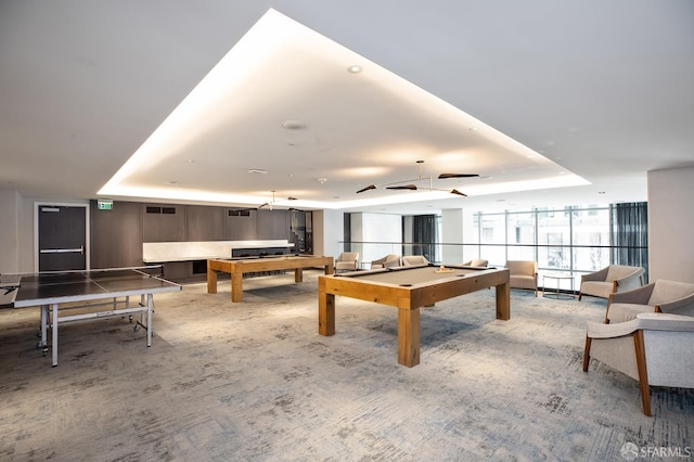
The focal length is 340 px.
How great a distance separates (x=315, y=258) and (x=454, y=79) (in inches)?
242

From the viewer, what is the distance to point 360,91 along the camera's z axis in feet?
8.77

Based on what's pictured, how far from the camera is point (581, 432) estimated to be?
2201 millimetres

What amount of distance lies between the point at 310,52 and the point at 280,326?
11.8ft

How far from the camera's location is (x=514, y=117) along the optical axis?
281cm

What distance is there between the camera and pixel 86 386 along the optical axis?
2920 millimetres

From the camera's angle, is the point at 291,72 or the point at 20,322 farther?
the point at 20,322

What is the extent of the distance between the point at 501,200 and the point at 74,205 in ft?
35.0

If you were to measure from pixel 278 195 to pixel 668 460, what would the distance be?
27.5ft

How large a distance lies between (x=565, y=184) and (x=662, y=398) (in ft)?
17.0

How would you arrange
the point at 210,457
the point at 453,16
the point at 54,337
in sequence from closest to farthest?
the point at 453,16 → the point at 210,457 → the point at 54,337

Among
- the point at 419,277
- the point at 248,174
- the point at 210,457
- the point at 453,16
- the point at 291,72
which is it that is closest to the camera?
the point at 453,16

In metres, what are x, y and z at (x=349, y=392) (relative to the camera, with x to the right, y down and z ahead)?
(0.02, 1.31, 2.78)

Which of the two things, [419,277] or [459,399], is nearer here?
[459,399]

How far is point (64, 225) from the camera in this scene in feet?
25.9

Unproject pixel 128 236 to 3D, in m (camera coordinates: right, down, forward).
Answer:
(-5.56, 0.15, 8.67)

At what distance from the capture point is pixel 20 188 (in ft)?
20.4

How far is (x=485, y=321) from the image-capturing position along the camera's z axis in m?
4.91

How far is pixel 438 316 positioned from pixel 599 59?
13.2 ft

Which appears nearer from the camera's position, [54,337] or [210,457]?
[210,457]

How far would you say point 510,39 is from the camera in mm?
1686

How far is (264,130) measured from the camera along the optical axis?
11.7 ft

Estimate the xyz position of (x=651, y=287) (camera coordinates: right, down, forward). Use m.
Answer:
(3.72, 0.70, 4.17)
